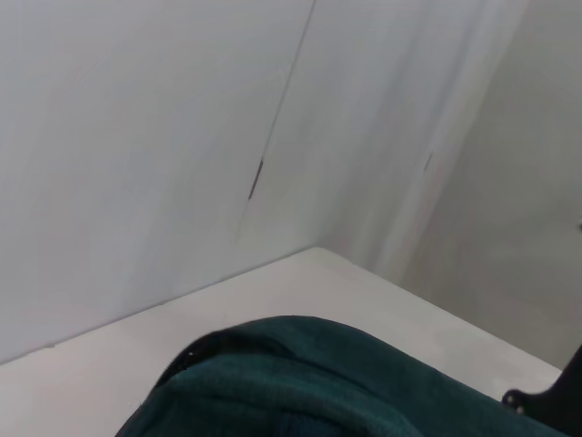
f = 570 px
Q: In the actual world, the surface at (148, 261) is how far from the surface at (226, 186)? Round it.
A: 11 cm
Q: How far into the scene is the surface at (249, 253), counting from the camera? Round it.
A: 66 cm
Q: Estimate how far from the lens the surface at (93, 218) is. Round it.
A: 41 cm
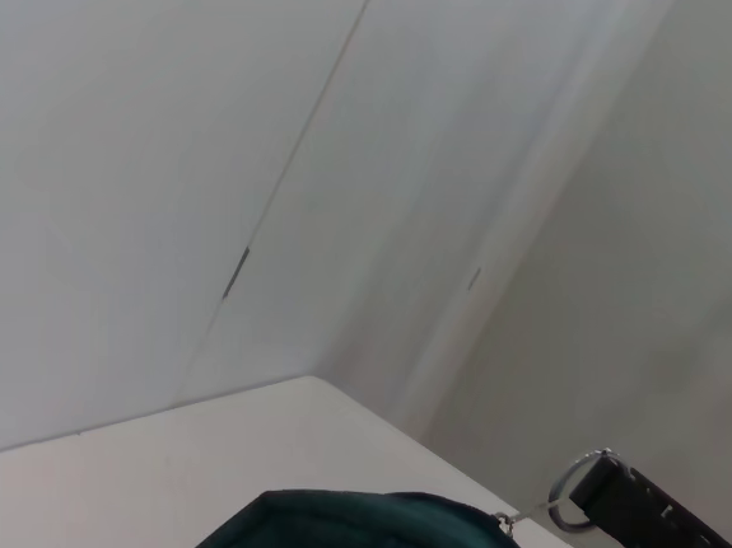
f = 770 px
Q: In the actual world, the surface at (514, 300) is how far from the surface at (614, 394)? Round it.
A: 26 cm
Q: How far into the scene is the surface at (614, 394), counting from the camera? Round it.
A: 148 cm
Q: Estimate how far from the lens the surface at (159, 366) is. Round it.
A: 55 cm
